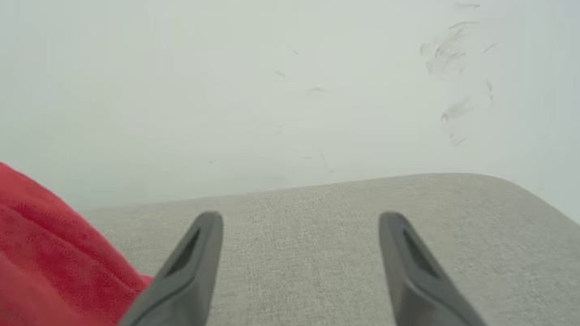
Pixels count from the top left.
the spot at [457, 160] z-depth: 0.624 m.
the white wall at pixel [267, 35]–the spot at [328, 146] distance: 0.176 m.
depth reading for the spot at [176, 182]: 0.588 m.
